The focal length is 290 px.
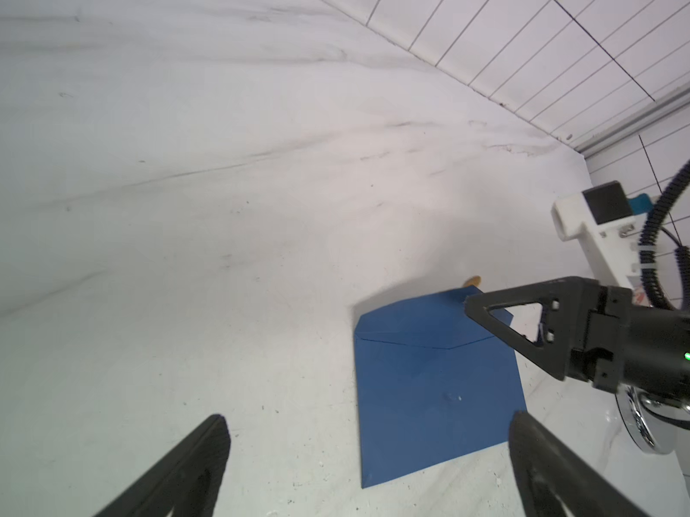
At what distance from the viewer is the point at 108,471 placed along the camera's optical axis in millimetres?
160

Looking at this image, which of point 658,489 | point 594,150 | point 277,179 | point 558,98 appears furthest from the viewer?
point 594,150

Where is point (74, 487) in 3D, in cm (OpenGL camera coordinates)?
(-14.0, -11.2, -15.3)

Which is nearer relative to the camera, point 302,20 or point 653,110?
point 302,20

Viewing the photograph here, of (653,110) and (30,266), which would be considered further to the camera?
(653,110)

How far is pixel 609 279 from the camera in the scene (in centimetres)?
21.1

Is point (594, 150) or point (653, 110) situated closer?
point (653, 110)

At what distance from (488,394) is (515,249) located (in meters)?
0.21

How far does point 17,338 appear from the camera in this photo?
15.7 cm

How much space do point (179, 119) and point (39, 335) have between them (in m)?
0.16

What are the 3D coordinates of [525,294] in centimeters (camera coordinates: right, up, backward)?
(13.2, -2.5, -20.9)

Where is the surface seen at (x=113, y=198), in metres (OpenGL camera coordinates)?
(-0.154, 0.037, -0.195)

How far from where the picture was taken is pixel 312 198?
272 mm

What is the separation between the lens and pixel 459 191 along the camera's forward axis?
1.279 ft

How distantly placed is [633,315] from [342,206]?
23.4 centimetres

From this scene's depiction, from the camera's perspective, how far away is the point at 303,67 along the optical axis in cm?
31.2

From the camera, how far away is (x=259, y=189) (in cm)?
24.8

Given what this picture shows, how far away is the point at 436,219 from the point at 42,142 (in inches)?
13.58

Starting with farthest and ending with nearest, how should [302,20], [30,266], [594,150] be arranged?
[594,150], [302,20], [30,266]

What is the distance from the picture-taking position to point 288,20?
12.63 inches

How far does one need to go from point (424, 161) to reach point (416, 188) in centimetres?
4.5

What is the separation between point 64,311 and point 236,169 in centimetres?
14.2

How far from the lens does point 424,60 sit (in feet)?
1.51
